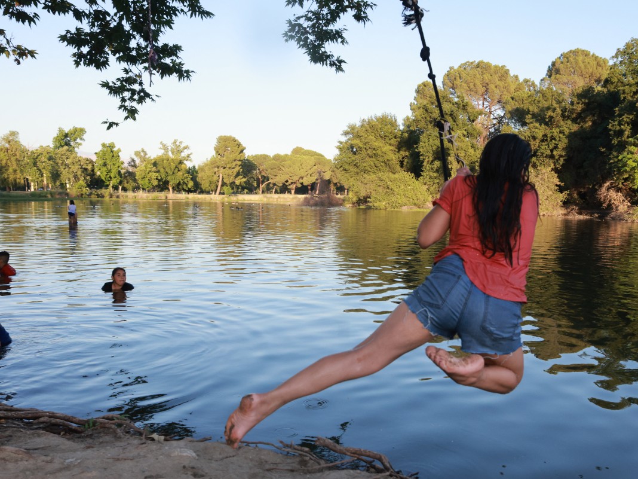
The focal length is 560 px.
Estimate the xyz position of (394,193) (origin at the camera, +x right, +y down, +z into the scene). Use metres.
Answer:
(8.70, -5.30, 64.70)

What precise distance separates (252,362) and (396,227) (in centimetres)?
2709

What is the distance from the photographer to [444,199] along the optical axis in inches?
127

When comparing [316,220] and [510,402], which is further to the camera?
[316,220]

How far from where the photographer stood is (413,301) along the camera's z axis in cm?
316

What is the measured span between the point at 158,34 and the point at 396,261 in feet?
37.7

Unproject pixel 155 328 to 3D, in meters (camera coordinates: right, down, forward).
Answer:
(-2.60, 1.42, 8.89)

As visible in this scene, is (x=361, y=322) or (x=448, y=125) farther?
(x=361, y=322)

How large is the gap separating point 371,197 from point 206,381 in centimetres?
6182

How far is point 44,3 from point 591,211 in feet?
171

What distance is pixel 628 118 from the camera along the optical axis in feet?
135

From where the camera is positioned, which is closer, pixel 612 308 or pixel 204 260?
pixel 612 308

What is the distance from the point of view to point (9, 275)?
43.6 ft

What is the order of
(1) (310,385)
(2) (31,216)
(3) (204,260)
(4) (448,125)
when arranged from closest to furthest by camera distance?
1. (1) (310,385)
2. (4) (448,125)
3. (3) (204,260)
4. (2) (31,216)

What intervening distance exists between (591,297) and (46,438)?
11205mm

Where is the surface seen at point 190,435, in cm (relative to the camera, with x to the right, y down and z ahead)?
(-112, 171, 489)

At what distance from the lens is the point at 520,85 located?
72.5 meters

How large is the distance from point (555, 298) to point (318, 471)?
9545 mm

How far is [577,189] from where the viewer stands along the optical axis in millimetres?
52082

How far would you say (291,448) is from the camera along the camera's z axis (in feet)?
13.6

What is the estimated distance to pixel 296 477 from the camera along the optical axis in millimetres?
3719

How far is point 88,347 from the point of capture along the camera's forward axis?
25.3ft

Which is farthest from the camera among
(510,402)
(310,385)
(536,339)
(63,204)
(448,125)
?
(63,204)
